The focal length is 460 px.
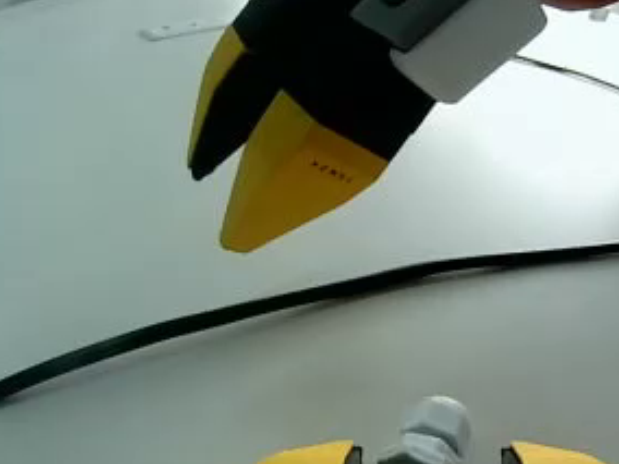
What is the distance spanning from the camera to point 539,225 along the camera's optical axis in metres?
0.233

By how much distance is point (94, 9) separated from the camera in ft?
2.118

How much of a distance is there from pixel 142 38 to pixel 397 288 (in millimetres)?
457

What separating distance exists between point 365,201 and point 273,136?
137 mm

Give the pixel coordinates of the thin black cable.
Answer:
(380,284)

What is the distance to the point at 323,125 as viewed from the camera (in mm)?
104

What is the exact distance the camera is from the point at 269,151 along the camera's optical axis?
0.114m

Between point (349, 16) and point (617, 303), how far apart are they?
0.185 metres

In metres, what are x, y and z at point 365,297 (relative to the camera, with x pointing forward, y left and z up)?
(0.189, -0.023, -0.027)

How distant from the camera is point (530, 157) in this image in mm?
299

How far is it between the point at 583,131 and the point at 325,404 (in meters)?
0.342

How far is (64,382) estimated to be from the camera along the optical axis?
149mm

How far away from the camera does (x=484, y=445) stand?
0.441 ft

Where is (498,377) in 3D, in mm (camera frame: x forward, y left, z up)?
(156, -69, -56)

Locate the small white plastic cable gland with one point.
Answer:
(426, 449)

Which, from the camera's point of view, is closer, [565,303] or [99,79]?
[565,303]

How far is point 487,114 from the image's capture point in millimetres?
355

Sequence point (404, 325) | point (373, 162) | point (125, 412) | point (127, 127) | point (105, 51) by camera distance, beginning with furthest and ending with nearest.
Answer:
point (105, 51), point (127, 127), point (404, 325), point (125, 412), point (373, 162)

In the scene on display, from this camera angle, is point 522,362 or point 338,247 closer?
point 522,362
